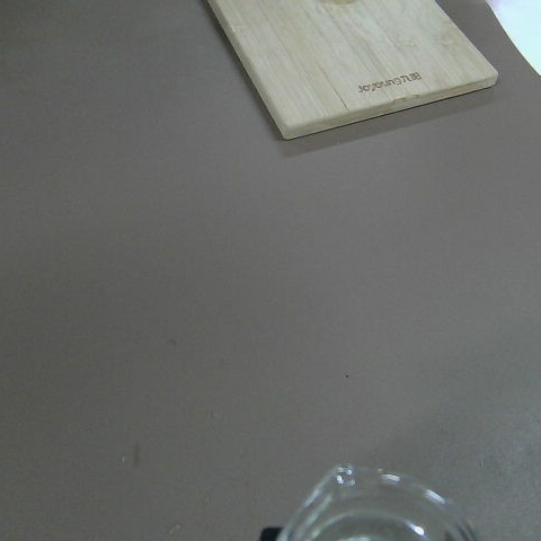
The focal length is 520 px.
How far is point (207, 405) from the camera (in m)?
0.348
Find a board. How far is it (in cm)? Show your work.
Location: (328, 64)
Edges: (246, 69), (494, 69)
Size in pixels = 494 - 246 = 248 px
Physical size: about 25.4 cm
Depth = focal length * physical size / size in pixels = 520 * 25.4 / 248 = 53.3 cm
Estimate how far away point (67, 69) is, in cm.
49.5
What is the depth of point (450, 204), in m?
0.462
